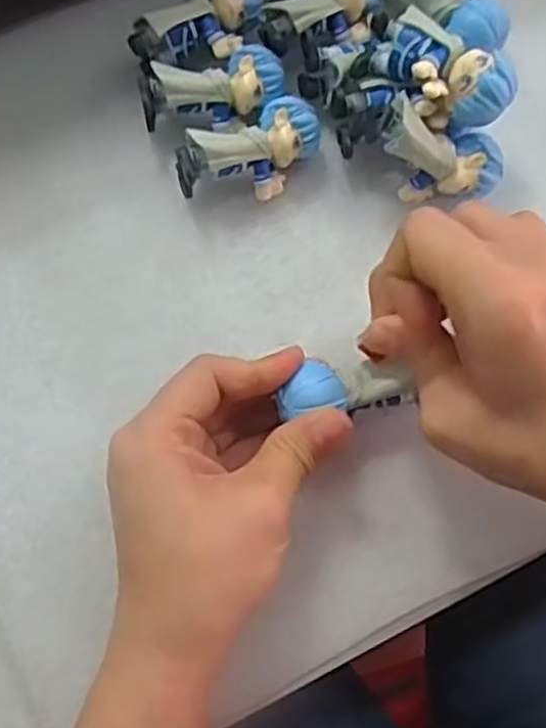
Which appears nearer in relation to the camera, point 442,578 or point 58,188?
point 442,578

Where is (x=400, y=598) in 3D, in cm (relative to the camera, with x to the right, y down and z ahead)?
(4.9, 9.1, 29.5)

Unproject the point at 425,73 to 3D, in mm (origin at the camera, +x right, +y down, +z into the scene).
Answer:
(58, -111, 295)

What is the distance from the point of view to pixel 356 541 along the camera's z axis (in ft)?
0.987

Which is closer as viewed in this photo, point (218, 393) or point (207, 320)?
point (218, 393)

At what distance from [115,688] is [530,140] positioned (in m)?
0.284

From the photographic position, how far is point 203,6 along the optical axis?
12.99 inches

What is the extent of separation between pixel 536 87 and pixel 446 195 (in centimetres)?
7.3

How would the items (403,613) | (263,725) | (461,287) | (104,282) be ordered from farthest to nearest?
(263,725) → (104,282) → (403,613) → (461,287)

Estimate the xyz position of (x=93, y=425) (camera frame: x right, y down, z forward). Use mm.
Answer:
(-73, 25, 305)

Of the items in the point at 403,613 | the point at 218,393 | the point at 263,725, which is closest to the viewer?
the point at 218,393

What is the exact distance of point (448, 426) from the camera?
0.815ft

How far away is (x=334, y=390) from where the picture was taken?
277 millimetres

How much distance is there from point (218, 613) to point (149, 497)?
0.042 m

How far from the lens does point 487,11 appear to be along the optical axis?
0.336 meters

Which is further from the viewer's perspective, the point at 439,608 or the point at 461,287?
the point at 439,608

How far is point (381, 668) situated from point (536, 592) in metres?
0.208

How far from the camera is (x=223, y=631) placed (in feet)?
0.766

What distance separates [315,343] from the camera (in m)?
0.319

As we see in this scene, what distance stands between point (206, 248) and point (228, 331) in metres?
0.039

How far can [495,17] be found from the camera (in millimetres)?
335

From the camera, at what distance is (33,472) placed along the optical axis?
11.71 inches

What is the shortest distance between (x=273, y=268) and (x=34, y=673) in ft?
0.617
